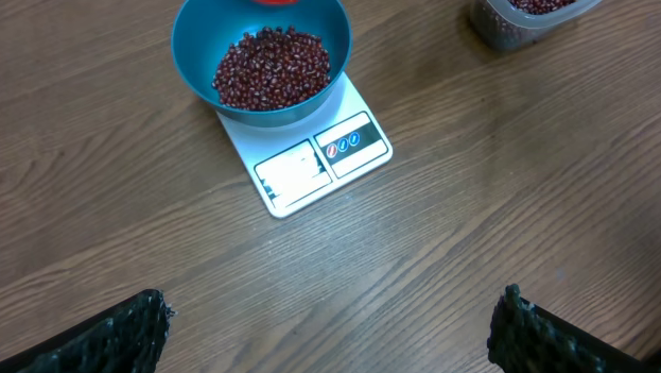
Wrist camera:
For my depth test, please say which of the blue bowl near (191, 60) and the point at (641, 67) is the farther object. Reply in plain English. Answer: The point at (641, 67) is deeper.
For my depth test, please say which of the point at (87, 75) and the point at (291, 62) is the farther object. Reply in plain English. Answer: The point at (87, 75) is deeper.
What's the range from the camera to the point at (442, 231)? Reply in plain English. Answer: That's 14.7 in.
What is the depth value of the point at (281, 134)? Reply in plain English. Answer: 14.9 in from the camera.
